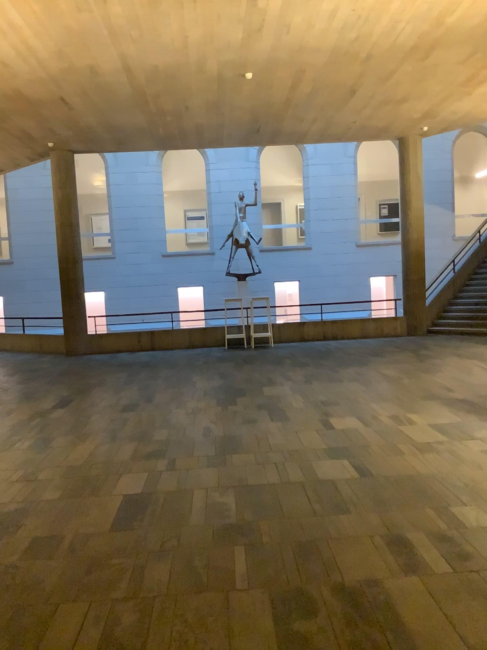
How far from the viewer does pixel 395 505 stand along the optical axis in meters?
3.57

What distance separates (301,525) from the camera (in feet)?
10.9

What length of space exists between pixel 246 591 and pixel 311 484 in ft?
4.58

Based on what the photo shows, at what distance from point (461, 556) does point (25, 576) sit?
2.35m

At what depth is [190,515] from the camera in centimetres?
355

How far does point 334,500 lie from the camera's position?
3.69m

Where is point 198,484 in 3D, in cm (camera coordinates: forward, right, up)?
(407, -34, -126)

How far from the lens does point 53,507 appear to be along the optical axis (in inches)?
148

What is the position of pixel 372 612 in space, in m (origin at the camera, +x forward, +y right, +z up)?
(2.46, 0.59, -1.34)

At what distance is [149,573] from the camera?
2867mm

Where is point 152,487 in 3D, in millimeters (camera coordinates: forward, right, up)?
(4051, -678, -1274)

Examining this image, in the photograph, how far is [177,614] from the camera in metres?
2.52

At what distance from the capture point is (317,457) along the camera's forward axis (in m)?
4.57

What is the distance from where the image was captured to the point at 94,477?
4309mm
